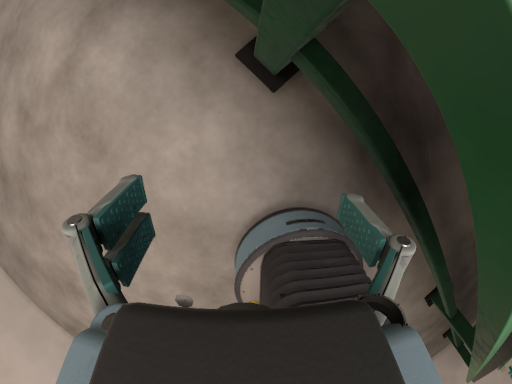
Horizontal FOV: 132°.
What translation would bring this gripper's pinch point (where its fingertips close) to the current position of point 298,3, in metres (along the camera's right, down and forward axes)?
(0.067, -0.274, 0.097)

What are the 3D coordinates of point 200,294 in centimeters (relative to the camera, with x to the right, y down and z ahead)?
(-29.1, 53.8, 105.6)

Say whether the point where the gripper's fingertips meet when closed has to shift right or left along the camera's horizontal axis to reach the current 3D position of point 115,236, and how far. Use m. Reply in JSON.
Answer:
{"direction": "left", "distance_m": 0.059}

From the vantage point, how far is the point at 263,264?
2.206 ft

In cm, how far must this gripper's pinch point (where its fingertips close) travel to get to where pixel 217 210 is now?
77.9

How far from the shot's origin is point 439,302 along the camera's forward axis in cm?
114.1

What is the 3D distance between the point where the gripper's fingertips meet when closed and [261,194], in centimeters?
74.8

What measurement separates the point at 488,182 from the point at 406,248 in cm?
5.5

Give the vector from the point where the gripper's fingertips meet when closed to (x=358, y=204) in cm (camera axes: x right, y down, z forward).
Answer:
(6.5, -0.2, -1.5)

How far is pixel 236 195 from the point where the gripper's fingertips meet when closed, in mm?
747

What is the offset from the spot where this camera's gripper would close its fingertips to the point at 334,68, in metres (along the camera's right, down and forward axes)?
(0.197, -0.307, 0.324)

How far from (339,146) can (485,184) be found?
81.2cm

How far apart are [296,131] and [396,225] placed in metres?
0.720

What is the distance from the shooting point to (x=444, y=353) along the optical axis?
186.4 centimetres

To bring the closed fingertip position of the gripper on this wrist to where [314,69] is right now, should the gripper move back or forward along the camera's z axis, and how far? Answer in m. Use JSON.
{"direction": "forward", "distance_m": 0.326}

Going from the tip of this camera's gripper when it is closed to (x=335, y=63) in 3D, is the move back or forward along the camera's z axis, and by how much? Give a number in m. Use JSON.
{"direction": "forward", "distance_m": 0.319}

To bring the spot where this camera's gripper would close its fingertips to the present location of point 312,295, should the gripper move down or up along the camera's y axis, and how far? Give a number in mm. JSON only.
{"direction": "down", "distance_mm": 231}

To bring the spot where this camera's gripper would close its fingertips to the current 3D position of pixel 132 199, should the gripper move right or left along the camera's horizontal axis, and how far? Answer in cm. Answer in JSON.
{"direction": "left", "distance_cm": 6.0}

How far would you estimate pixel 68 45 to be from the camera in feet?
1.922

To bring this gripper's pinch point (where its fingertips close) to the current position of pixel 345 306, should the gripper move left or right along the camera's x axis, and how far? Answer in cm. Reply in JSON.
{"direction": "right", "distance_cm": 1.7}
